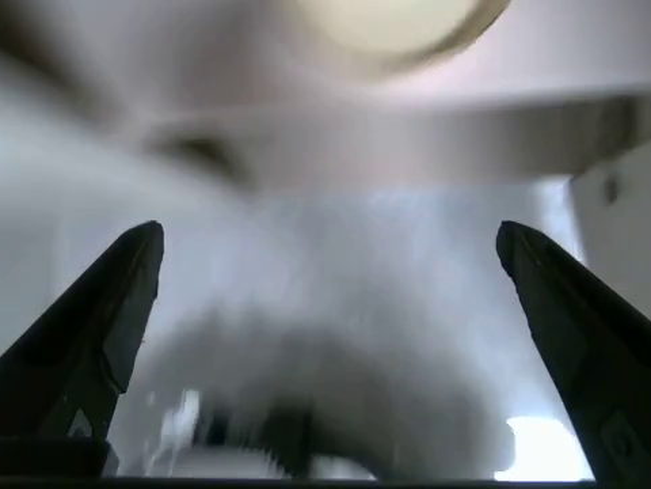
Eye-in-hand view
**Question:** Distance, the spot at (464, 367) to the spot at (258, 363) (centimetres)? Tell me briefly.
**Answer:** That's roughly 30.1 cm.

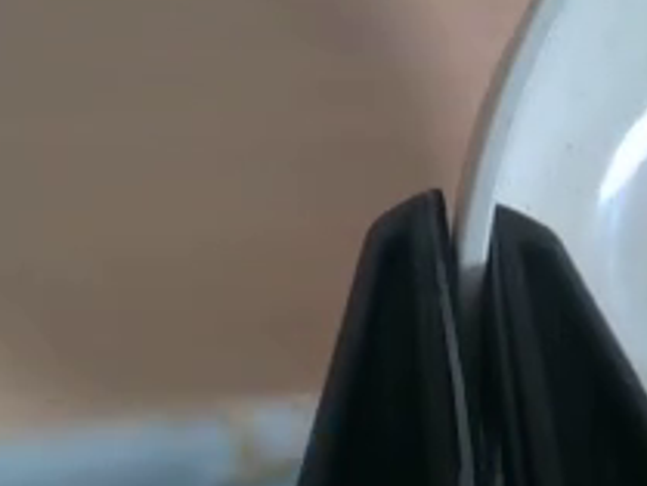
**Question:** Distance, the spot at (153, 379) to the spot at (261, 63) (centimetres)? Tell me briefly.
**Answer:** That's roughly 7.2 cm.

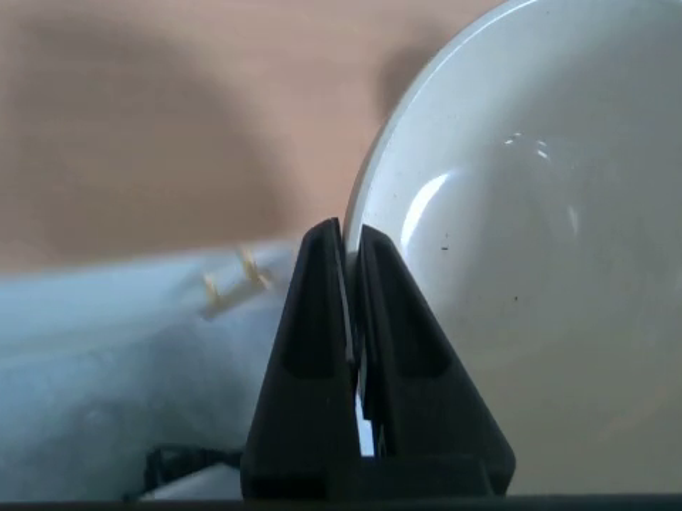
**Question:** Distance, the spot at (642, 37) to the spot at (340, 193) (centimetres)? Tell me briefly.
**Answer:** That's roughly 14.5 cm.

